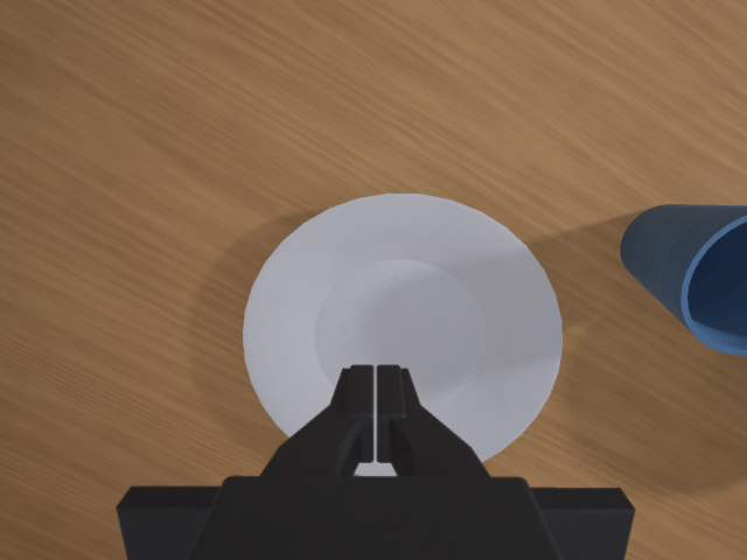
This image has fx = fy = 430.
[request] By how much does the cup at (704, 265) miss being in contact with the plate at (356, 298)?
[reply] 4.7 cm
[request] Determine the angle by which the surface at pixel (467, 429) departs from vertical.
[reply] 67 deg
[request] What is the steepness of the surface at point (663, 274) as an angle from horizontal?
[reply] 82 deg
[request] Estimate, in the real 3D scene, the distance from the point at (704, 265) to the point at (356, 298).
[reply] 22.2 cm
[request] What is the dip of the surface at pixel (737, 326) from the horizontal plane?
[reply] 82 deg
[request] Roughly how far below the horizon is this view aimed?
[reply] 71 deg
